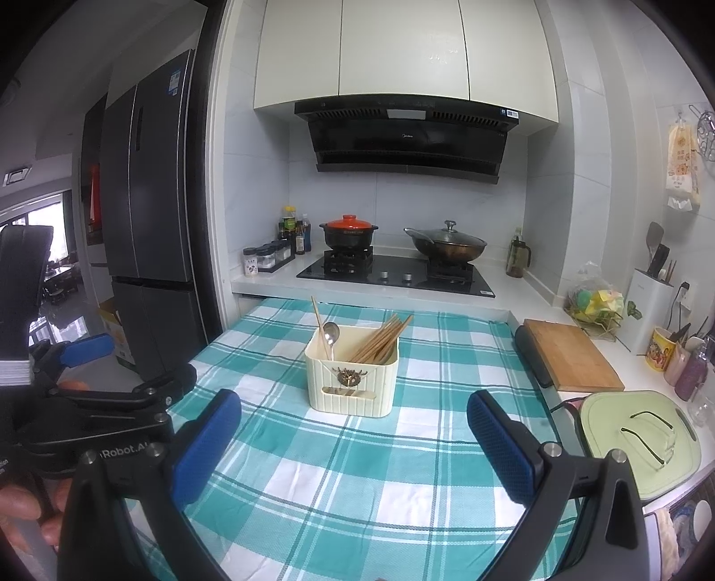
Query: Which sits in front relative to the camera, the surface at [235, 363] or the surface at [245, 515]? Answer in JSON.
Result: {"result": "surface at [245, 515]"}
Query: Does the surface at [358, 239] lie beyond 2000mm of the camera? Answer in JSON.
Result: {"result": false}
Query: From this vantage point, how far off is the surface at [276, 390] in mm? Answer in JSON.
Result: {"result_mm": 546}
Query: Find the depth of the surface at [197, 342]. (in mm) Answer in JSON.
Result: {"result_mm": 1102}
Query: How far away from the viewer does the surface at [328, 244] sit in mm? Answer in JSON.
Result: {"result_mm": 1150}
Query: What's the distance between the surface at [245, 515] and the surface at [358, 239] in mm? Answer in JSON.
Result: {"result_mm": 1011}
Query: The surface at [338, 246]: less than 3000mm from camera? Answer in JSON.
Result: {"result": true}
